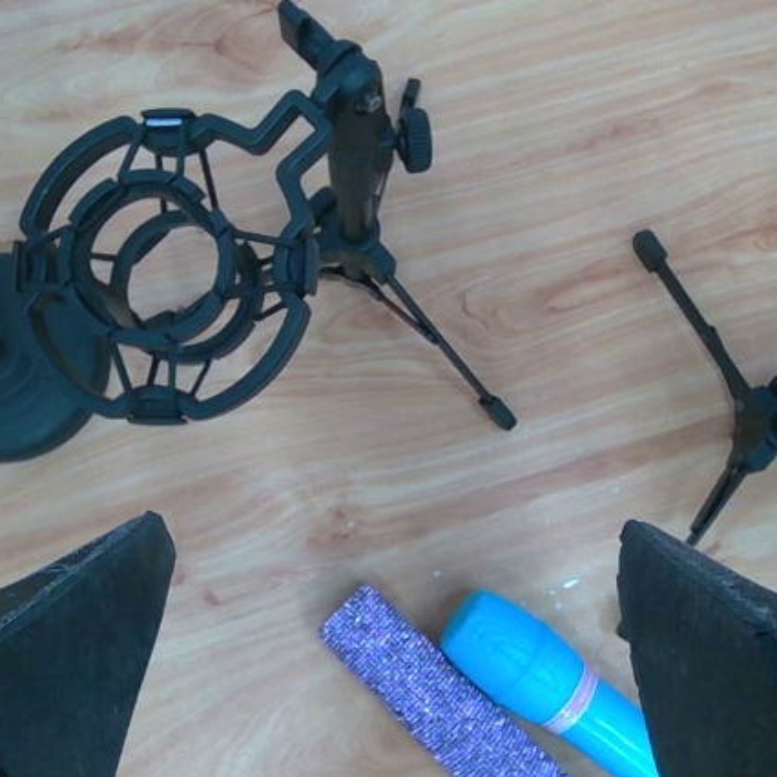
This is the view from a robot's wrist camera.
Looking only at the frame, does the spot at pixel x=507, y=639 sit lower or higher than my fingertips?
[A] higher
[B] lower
[B]
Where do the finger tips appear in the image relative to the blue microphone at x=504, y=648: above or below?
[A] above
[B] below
[A]
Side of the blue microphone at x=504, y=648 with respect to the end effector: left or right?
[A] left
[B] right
[B]
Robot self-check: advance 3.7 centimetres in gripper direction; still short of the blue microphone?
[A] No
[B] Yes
[B]
